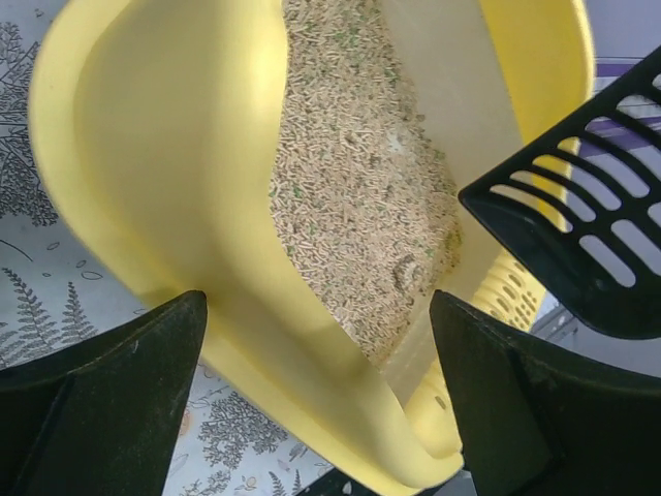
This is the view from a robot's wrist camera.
### To grab the black slotted scoop, do I steer left or right?
Right.

### Please estimate how far the black slotted scoop lies ahead of the gripper tips along its pointing axis.
~2.1 cm.

